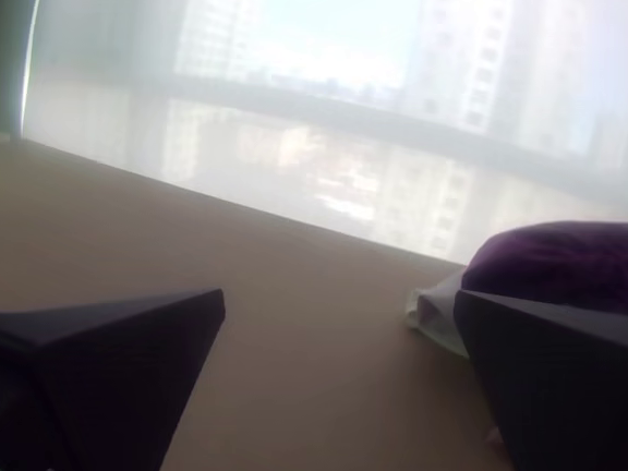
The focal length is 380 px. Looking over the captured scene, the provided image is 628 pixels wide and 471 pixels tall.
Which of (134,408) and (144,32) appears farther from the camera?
(144,32)

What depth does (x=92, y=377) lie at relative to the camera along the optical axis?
53 mm

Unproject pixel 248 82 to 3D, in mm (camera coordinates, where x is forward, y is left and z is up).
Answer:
(757, 148, 329)

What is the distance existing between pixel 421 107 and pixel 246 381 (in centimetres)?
60.8

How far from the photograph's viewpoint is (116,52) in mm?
813

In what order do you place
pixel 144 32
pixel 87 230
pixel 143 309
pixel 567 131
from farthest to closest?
pixel 144 32 → pixel 567 131 → pixel 87 230 → pixel 143 309

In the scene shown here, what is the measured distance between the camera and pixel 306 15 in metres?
0.68

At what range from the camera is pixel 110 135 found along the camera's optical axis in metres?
0.90

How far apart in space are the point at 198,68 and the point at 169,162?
0.24 meters

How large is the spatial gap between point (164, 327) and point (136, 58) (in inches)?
37.88

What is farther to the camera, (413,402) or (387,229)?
(387,229)

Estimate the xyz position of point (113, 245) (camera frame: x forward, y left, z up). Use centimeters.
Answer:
(40.6, 24.1, -1.7)

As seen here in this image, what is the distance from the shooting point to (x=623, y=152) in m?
0.57

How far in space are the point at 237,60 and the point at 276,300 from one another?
23.32 inches

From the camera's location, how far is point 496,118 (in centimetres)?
64.3

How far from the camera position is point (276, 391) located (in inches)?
10.41

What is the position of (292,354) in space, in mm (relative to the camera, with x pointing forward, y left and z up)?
(308, 19, -102)

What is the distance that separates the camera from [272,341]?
31.9 centimetres

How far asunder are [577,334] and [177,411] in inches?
3.44

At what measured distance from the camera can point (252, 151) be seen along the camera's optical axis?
80.6 cm

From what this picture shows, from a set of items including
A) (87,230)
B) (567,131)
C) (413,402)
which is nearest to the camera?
(413,402)

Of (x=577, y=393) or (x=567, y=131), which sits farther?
(x=567, y=131)

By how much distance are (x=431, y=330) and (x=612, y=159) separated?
2.001ft
